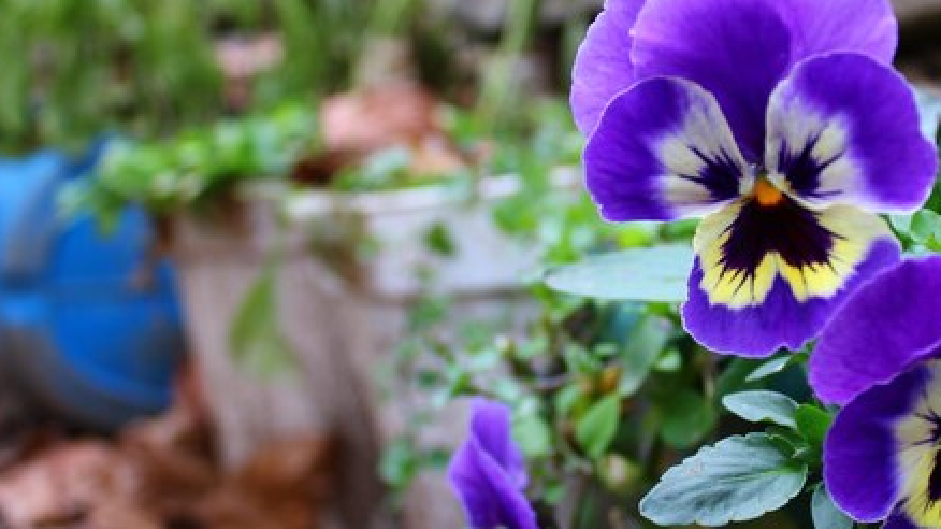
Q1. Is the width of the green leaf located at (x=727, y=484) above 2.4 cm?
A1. No.

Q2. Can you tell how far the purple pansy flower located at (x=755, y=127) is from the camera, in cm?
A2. 33.3

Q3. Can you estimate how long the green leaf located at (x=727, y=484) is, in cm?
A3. 2.7

